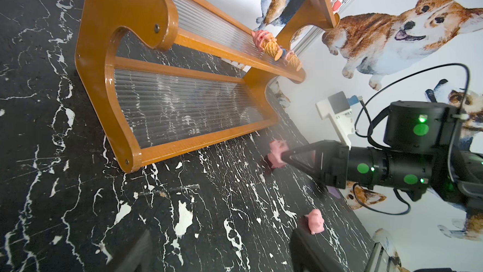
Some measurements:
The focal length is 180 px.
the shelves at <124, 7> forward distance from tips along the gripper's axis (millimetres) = 145
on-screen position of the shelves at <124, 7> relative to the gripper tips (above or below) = above
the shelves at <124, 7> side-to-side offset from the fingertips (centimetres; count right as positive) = -9.3
